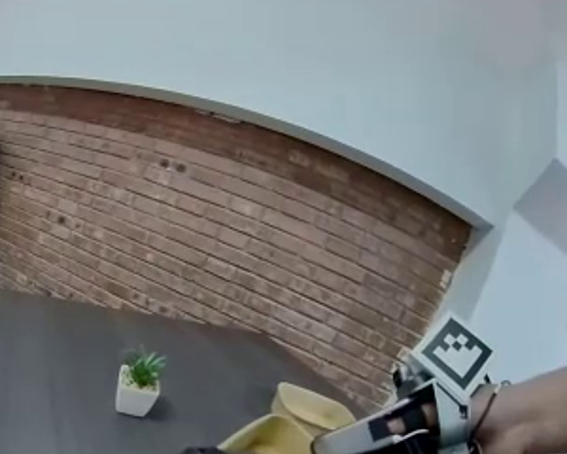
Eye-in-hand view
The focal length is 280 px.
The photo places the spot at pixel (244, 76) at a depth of 94.9 centimeters.
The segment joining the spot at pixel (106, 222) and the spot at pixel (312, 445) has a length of 109.9 centimeters.
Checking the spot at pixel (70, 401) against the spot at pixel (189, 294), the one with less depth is the spot at pixel (70, 401).
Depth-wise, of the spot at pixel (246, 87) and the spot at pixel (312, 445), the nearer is the spot at pixel (312, 445).
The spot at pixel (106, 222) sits 101.0 centimeters from the camera.
